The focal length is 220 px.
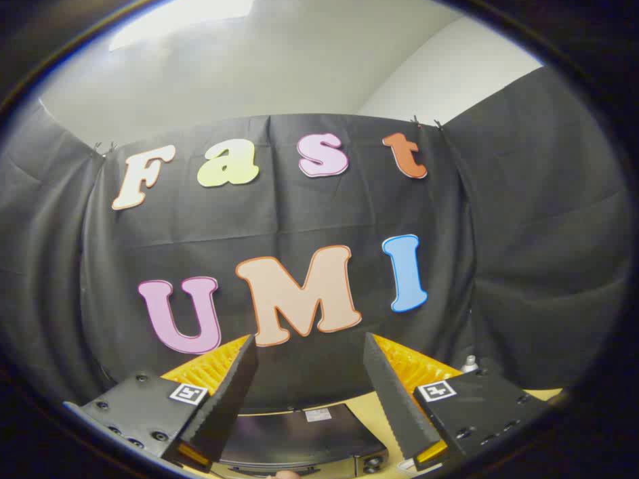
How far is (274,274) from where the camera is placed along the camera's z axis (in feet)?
2.127

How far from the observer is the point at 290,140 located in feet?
2.574

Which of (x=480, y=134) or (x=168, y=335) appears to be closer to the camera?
(x=168, y=335)

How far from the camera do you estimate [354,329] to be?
26.12 inches

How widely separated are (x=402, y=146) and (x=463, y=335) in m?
1.035

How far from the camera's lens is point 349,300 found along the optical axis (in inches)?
26.84

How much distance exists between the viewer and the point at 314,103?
81.67 inches

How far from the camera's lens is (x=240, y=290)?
618 millimetres

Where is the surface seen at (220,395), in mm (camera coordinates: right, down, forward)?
(-41, 74, 63)

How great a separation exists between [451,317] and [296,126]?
111.9cm

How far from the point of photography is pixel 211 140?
2.387 ft

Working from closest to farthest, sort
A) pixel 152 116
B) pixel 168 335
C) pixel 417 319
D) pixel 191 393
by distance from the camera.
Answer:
pixel 191 393, pixel 168 335, pixel 417 319, pixel 152 116

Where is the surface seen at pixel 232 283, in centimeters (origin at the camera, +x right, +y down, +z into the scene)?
(-26.2, 15.0, 61.8)

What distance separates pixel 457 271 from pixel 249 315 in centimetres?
83.6

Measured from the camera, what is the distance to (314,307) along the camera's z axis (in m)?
0.653

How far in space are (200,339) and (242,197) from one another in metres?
0.546

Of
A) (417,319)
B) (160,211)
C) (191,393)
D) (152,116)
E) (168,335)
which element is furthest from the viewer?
(152,116)

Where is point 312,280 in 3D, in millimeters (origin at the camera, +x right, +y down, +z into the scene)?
(-20, 145, 670)

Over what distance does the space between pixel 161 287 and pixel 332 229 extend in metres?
0.606

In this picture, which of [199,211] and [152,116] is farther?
[152,116]

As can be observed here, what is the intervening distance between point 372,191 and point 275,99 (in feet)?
6.609

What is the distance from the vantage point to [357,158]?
32.73 inches
